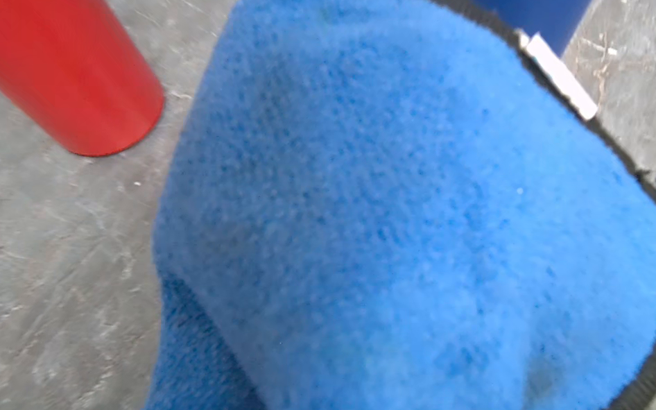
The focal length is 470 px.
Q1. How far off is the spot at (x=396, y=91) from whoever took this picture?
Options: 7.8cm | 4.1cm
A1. 7.8cm

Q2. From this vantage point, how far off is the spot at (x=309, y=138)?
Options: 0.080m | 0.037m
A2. 0.080m

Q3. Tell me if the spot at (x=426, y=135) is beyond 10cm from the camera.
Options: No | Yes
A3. No

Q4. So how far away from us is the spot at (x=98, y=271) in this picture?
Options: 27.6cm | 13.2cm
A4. 27.6cm

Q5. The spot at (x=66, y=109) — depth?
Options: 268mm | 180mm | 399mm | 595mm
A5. 268mm

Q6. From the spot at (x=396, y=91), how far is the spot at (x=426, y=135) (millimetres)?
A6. 9mm

